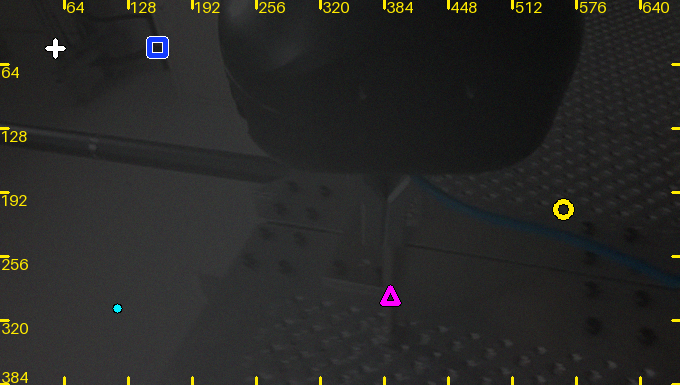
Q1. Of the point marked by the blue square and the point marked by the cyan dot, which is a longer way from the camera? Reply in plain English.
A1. Looks like the point marked by the blue square.

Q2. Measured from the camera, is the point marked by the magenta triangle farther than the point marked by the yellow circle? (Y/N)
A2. N.

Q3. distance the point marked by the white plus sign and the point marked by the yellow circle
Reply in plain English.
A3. It comes to 2.06 meters.

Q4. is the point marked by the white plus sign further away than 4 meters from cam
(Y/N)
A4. N.

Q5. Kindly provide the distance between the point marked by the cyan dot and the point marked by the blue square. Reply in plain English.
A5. 1.26 meters or so.

